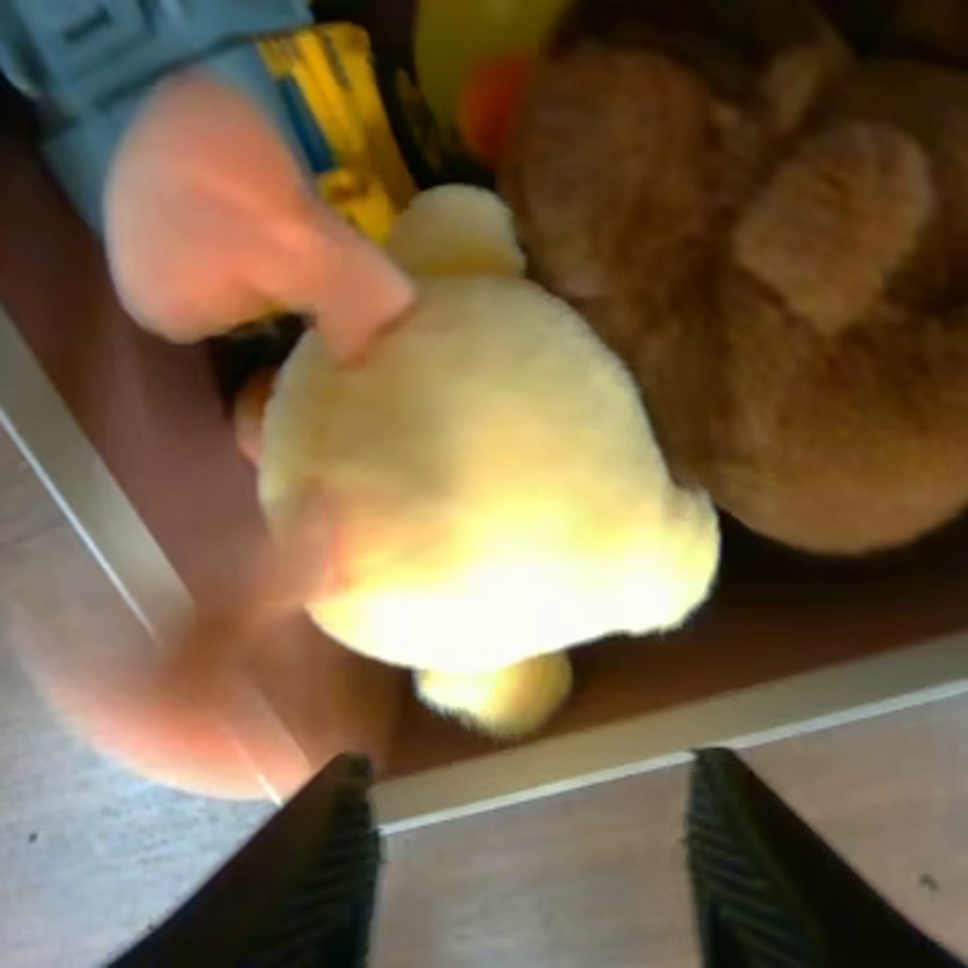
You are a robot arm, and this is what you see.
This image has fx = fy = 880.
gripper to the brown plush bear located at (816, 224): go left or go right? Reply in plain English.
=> The brown plush bear located at (816, 224) is positioned to the gripper's right.
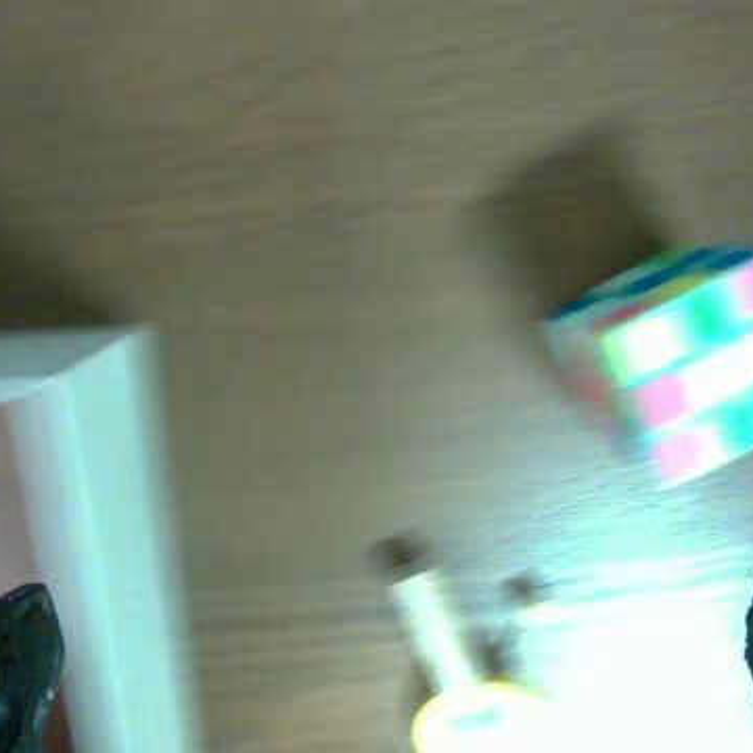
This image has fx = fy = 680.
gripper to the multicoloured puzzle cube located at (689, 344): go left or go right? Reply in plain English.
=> The multicoloured puzzle cube located at (689, 344) is positioned to the gripper's right.
